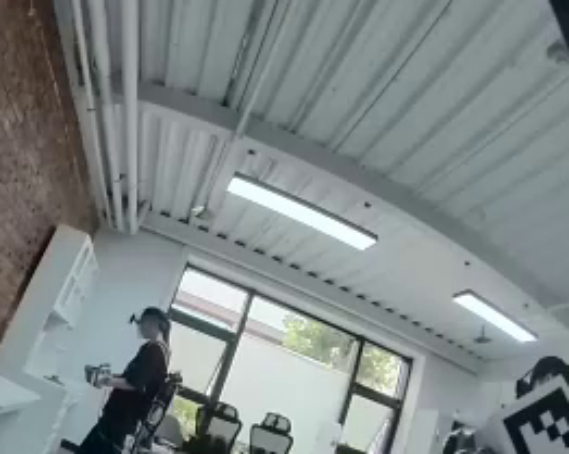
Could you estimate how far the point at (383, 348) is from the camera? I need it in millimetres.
About 4725 millimetres.
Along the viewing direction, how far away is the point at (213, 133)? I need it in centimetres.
It's about 223.9 centimetres away.
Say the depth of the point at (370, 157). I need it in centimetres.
The point at (370, 157) sits about 249.8 centimetres away.
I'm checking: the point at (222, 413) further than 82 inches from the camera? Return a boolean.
True
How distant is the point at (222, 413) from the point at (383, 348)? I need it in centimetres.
Just about 260.8 centimetres.
